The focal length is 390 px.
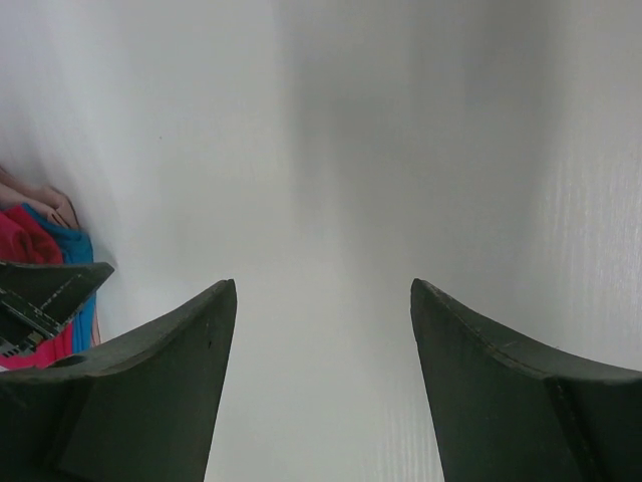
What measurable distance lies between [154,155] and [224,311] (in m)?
0.23

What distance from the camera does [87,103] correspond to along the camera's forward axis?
351 mm

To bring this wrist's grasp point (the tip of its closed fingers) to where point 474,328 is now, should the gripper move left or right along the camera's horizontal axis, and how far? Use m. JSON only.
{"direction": "right", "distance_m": 0.036}

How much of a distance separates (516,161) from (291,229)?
143 millimetres

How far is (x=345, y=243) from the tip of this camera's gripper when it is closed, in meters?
0.10

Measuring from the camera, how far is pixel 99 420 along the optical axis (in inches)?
2.38

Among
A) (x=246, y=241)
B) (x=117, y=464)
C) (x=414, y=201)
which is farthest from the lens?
(x=246, y=241)

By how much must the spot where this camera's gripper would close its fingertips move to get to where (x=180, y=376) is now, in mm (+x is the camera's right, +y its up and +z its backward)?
(-34, -16, 57)

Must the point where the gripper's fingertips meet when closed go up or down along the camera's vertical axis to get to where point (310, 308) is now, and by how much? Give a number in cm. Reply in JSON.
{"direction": "down", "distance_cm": 3.3}

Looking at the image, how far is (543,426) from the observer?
60 millimetres

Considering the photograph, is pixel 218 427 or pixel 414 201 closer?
pixel 414 201

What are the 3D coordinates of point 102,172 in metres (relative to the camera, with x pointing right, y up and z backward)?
(-0.213, 0.062, -0.371)

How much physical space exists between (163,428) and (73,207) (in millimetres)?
418

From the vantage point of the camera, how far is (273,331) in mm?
309

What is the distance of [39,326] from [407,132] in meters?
0.33

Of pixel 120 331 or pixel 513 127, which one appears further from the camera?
pixel 120 331

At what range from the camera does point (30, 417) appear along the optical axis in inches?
2.00

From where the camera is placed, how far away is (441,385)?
0.363 feet

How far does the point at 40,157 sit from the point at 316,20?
1.235ft

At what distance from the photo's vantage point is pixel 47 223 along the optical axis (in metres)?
0.39

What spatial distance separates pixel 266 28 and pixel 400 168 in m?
0.12

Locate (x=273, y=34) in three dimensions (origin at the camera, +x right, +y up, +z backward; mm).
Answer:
(-32, 118, -230)

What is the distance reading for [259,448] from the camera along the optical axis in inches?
14.53

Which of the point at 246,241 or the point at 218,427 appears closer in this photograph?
the point at 246,241

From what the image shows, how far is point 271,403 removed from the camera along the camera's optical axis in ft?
1.11

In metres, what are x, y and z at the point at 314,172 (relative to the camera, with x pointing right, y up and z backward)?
(-0.008, 0.041, -0.243)

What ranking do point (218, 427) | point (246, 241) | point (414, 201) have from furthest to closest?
point (218, 427), point (246, 241), point (414, 201)
